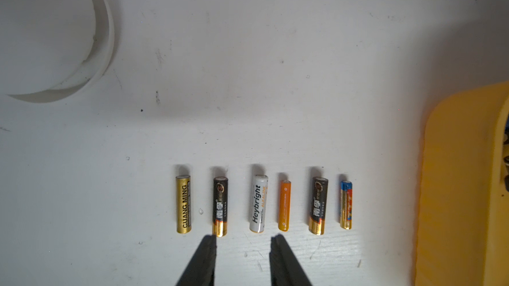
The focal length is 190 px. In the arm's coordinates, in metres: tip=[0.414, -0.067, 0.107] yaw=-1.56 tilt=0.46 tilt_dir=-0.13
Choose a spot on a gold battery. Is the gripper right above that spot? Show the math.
Gold battery: at (183, 180)
Spot straight below the gripper: (238, 187)
Gap right in the picture ~ -0.051 m
Gap up in the picture ~ 0.010 m
Picture right, in the arm's axes = (cos(yaw), sin(yaw)) = (cos(-1.56), sin(-1.56)) = (0.011, -1.000)
Picture up, in the arm's axes = (-sin(yaw), cos(yaw)) = (1.000, 0.011)
Move = gap right * picture right + gap up * picture up = -0.051 * (0.011, -1.000) + 0.010 * (1.000, 0.011) = (0.009, 0.051) m
Target = tip + move = (0.414, -0.067) + (0.009, 0.051) = (0.423, -0.016) m
Distance to move = sqrt(0.009**2 + 0.051**2) = 0.052 m
Lined up (within 0.02 m)? 0.052 >= 0.02, so no
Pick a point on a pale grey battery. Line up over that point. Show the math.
Pale grey battery: at (259, 178)
Spot straight below the gripper: (238, 187)
Gap right in the picture ~ 0.019 m
Gap up in the picture ~ 0.010 m
Picture right, in the arm's axes = (cos(yaw), sin(yaw)) = (cos(-1.56), sin(-1.56)) = (0.011, -1.000)
Picture up, in the arm's axes = (-sin(yaw), cos(yaw)) = (1.000, 0.011)
Move = gap right * picture right + gap up * picture up = 0.019 * (0.011, -1.000) + 0.010 * (1.000, 0.011) = (0.010, -0.019) m
Target = tip + move = (0.414, -0.067) + (0.010, -0.019) = (0.424, -0.086) m
Distance to move = sqrt(0.010**2 + (-0.019)**2) = 0.021 m
Already lined up (within 0.02 m)? 0.021 >= 0.02, so no
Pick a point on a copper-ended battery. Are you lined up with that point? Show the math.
Copper-ended battery: at (317, 214)
Spot straight below the gripper: (238, 187)
Gap right in the picture ~ 0.073 m
Gap up in the picture ~ -0.023 m
Picture right, in the arm's axes = (cos(yaw), sin(yaw)) = (cos(-1.56), sin(-1.56)) = (0.011, -1.000)
Picture up, in the arm's axes = (-sin(yaw), cos(yaw)) = (1.000, 0.011)
Move = gap right * picture right + gap up * picture up = 0.073 * (0.011, -1.000) + (-0.023) * (1.000, 0.011) = (-0.022, -0.073) m
Target = tip + move = (0.414, -0.067) + (-0.022, -0.073) = (0.392, -0.140) m
Distance to move = sqrt((-0.022)**2 + (-0.073)**2) = 0.076 m
Lined up (within 0.02 m)? 0.076 >= 0.02, so no
